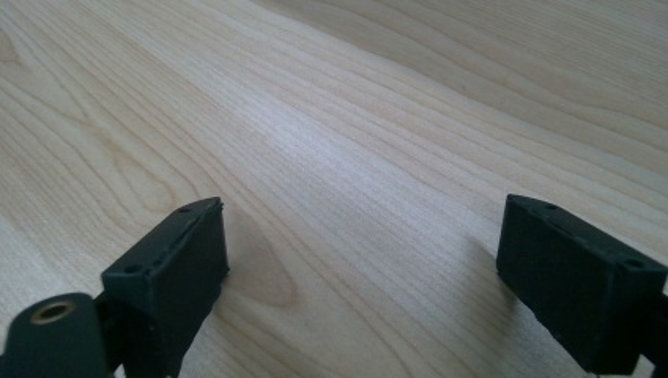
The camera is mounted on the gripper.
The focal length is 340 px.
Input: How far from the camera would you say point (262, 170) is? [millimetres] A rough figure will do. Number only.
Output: 117
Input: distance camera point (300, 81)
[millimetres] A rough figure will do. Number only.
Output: 137
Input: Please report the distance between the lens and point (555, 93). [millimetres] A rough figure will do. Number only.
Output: 135
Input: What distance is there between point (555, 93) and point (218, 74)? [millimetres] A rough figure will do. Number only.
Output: 135
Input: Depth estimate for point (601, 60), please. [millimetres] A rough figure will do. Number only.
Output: 145
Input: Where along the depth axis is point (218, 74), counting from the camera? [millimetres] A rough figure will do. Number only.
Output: 139
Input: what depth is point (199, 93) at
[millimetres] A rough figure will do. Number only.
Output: 134
